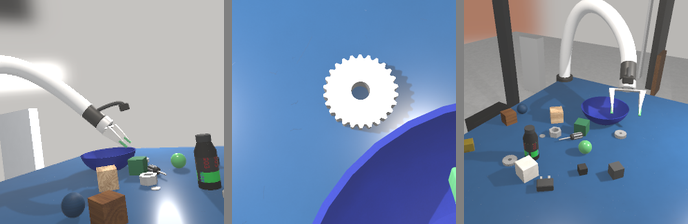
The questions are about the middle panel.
Query: What distance is there between the gear at 364,78 and the point at 454,35?
A: 3 centimetres B: 6 centimetres
Result: B
Query: The gear at 364,78 and the point at 374,177: which of them is farther from the lens?
A: the gear at 364,78 B: the point at 374,177
Result: A
Query: How far off is the point at 350,203 from whoever took this picture?
A: 14 centimetres B: 9 centimetres
Result: A
Query: How much distance separates the camera from the point at 359,26?
A: 68 centimetres B: 29 centimetres C: 19 centimetres D: 45 centimetres
Result: C
Query: Estimate how far from the lens the point at 454,35 is.
A: 29 centimetres B: 19 centimetres C: 43 centimetres D: 64 centimetres
Result: B
Query: the depth at the point at 285,56?
A: 11 centimetres B: 19 centimetres
Result: B
